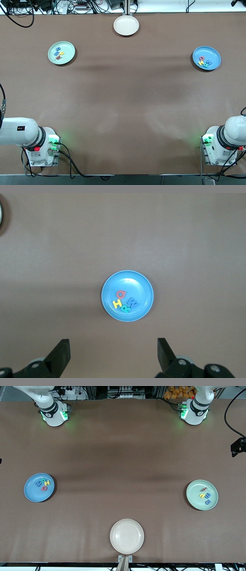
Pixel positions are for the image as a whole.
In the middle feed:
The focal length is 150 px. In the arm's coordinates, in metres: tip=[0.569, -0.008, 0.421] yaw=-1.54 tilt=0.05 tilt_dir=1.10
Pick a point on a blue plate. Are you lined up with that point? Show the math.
Blue plate: pixel (111, 283)
Going straight down, the gripper lands at: (124, 291)
Gap right in the image ~ -0.047 m
Gap up in the image ~ 0.030 m
Image right, in the arm's axes = (cos(yaw), sin(yaw)) = (cos(-1.54), sin(-1.54)) = (0.031, -1.000)
Image up, in the arm's axes = (-sin(yaw), cos(yaw)) = (1.000, 0.031)
Move = gap right * image right + gap up * image up = -0.047 * (0.031, -1.000) + 0.030 * (1.000, 0.031) = (0.029, 0.048) m
Goal = tip + move = (0.569, -0.008) + (0.029, 0.048) = (0.598, 0.040) m
Length of the move = sqrt(0.029**2 + 0.048**2) = 0.056 m
Lined up (within 0.02 m)? 0.056 >= 0.02, so no
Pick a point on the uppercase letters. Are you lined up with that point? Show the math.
Uppercase letters: pixel (132, 302)
Going straight down, the gripper lands at: (124, 291)
Gap right in the image ~ 0.032 m
Gap up in the image ~ -0.046 m
Image right, in the arm's axes = (cos(yaw), sin(yaw)) = (cos(-1.54), sin(-1.54)) = (0.031, -1.000)
Image up, in the arm's axes = (-sin(yaw), cos(yaw)) = (1.000, 0.031)
Move = gap right * image right + gap up * image up = 0.032 * (0.031, -1.000) + (-0.046) * (1.000, 0.031) = (-0.045, -0.033) m
Goal = tip + move = (0.569, -0.008) + (-0.045, -0.033) = (0.524, -0.041) m
Length of the move = sqrt((-0.045)**2 + (-0.033)**2) = 0.056 m
Lined up (within 0.02 m)? 0.056 >= 0.02, so no
